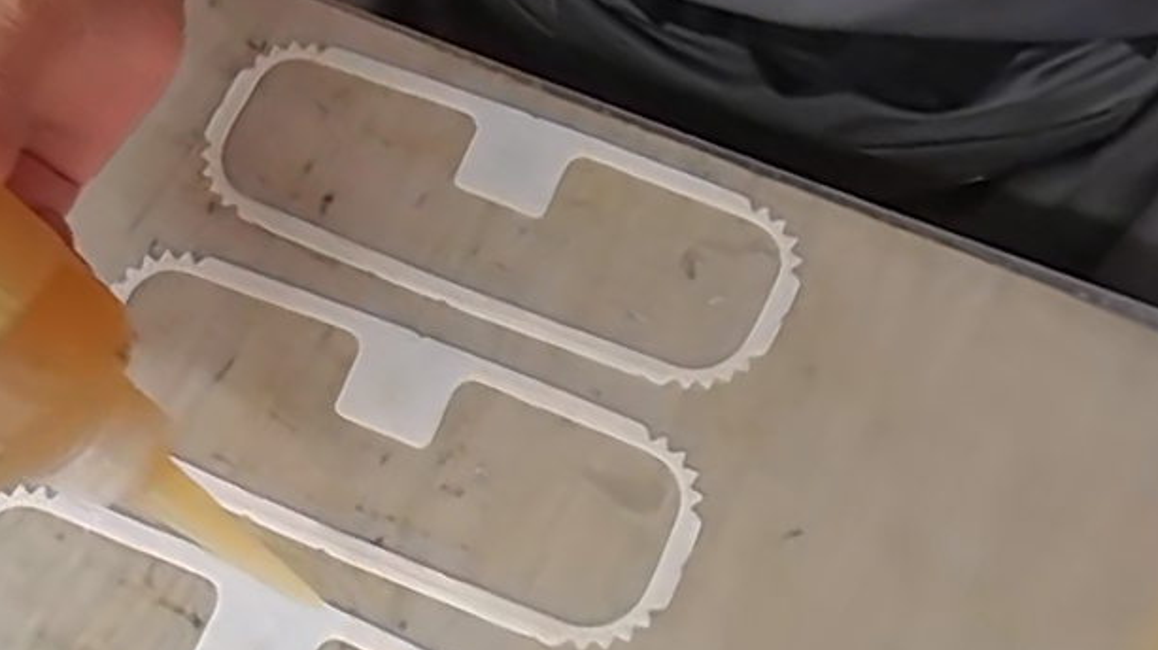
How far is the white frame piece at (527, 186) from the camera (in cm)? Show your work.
Edge pixels: (215, 107), (782, 321)
Real size ≈ 19.4 cm
Size in the image = √((782 - 215)² + (321 - 107)²) = 606 px
Focal length ≈ 1050 px
Distance from the camera = focal length · real size / size in the image = 1050 · 19.4 / 606 = 33.6 cm
